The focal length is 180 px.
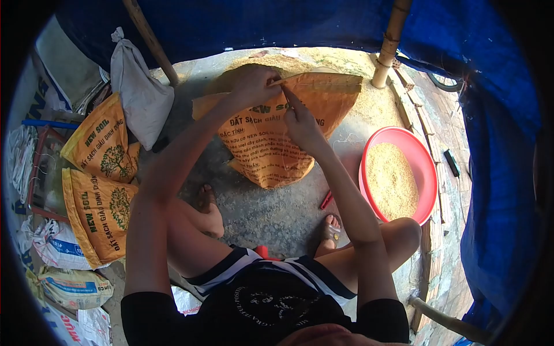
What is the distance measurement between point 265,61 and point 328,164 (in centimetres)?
94.3

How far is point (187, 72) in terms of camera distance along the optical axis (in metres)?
0.951

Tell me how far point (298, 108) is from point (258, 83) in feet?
0.276

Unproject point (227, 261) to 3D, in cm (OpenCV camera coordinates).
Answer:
(-11.8, 22.2, 39.3)

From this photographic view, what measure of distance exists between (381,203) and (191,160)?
2.458 ft

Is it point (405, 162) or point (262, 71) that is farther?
point (405, 162)

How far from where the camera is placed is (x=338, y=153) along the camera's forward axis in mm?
781

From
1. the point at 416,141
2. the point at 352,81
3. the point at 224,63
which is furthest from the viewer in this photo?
the point at 224,63

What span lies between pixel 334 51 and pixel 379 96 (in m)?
0.474

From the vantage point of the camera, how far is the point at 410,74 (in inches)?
39.03

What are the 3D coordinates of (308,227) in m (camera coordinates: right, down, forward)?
(0.133, 0.224, 0.687)

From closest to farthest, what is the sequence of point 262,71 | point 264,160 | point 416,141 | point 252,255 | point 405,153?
point 262,71 → point 252,255 → point 264,160 → point 416,141 → point 405,153

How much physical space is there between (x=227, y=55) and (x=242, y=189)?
36.69 inches

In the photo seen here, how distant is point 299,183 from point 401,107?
2.624ft

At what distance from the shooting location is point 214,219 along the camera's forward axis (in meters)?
0.585

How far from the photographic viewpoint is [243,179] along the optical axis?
72.8 centimetres

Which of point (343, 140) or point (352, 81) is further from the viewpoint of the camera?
point (343, 140)

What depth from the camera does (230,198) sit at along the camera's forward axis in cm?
70.7

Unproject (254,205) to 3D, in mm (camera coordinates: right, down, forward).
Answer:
(-83, 133, 705)

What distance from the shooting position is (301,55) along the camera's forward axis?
0.977 meters

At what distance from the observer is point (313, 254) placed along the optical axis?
0.625 m

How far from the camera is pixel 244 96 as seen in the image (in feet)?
0.880

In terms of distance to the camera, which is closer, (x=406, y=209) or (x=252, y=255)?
(x=252, y=255)
